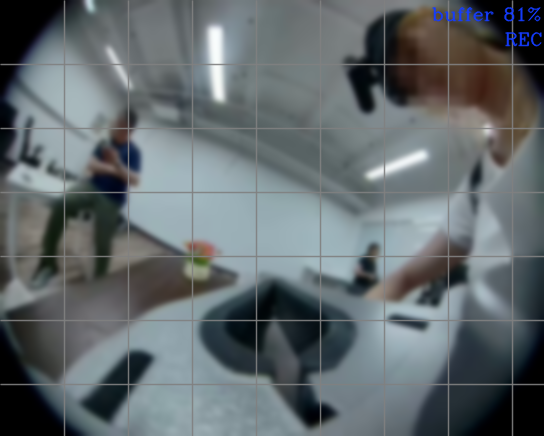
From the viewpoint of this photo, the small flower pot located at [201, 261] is 0.57 m away.
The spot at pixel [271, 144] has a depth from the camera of 2.88 m.
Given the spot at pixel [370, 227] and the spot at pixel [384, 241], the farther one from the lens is the spot at pixel [370, 227].
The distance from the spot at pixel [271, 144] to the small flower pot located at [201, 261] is 3.09 m.
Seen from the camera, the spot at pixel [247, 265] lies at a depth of 2.72 m.
